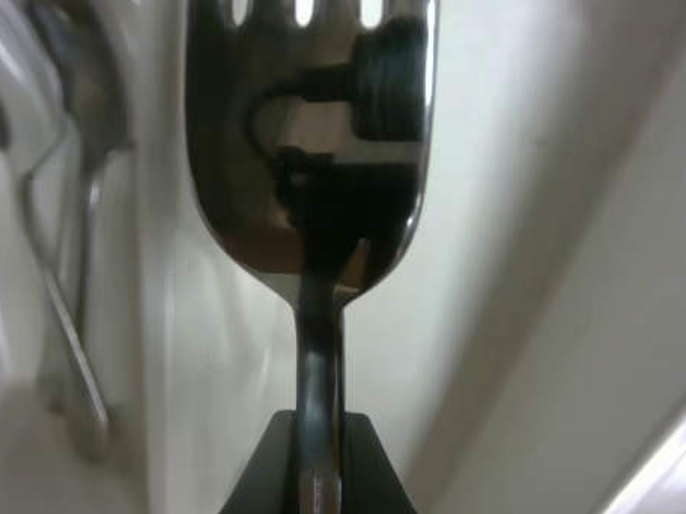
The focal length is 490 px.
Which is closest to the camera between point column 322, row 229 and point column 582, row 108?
point column 322, row 229
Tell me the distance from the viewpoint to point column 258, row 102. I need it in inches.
2.8 in
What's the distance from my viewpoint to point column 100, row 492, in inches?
7.6 in
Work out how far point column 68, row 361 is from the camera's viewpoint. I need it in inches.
6.9 in
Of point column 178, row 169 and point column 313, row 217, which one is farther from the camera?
point column 178, row 169
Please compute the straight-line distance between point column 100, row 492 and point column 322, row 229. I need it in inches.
7.1 in
